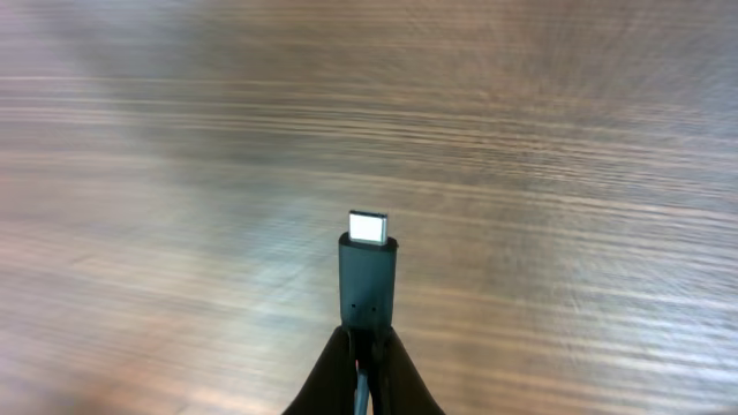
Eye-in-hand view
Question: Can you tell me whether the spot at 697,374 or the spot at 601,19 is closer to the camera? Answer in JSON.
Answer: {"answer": "spot at 601,19"}

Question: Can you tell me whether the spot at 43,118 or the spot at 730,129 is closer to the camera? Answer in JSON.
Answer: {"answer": "spot at 730,129"}

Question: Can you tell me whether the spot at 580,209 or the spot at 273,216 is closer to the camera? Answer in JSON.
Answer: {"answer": "spot at 580,209"}

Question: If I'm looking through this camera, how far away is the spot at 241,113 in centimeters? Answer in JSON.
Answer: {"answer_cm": 14.7}

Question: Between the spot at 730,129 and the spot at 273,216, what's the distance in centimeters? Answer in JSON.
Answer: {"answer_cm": 16.2}

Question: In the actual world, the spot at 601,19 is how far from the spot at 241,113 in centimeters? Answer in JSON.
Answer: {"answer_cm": 12.6}

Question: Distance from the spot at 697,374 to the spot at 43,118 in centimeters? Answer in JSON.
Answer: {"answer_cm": 29.8}

